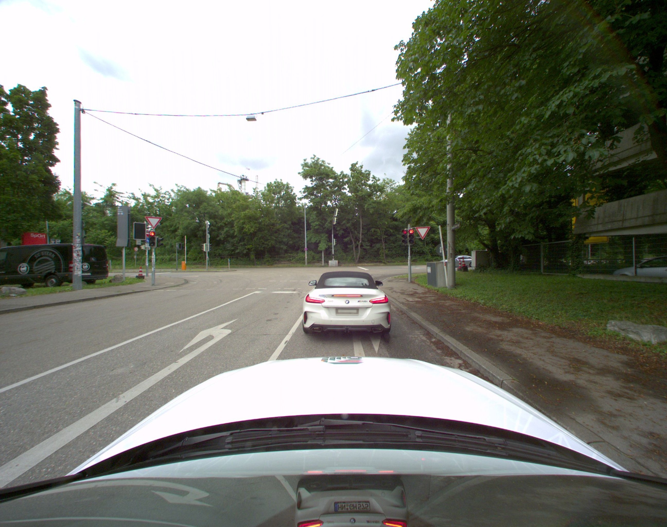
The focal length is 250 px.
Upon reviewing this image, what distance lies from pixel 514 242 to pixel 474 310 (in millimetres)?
10961

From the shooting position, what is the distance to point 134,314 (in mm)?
7391

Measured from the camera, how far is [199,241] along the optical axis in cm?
4010

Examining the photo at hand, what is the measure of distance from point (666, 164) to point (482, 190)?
4080 millimetres

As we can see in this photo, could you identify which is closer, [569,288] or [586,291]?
[586,291]

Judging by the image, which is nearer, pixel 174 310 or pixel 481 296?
pixel 174 310

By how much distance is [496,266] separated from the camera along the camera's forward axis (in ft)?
60.3

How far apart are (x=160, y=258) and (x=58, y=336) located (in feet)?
140

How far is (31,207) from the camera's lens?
1705 cm

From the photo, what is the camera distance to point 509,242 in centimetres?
1710

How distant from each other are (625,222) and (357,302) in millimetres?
12988

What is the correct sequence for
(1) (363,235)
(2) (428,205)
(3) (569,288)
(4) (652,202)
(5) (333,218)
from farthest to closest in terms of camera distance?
(1) (363,235) > (5) (333,218) > (2) (428,205) > (4) (652,202) > (3) (569,288)

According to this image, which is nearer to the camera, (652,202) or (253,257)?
(652,202)

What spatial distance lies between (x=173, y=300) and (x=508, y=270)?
19785 millimetres

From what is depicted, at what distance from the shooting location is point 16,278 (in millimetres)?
12991

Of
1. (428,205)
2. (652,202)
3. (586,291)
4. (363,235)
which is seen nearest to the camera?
(586,291)

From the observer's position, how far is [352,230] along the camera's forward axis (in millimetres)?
39541

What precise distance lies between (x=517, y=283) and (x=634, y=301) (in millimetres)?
4754

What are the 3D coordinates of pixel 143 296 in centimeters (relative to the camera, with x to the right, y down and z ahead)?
(-876, 153, 1125)

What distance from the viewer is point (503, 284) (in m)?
10.8

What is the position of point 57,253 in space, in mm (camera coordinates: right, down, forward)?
(-14748, -436, 13096)

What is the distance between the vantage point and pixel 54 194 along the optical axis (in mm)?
18512

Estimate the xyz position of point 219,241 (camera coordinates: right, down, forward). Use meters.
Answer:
(-22.47, -3.80, 47.13)
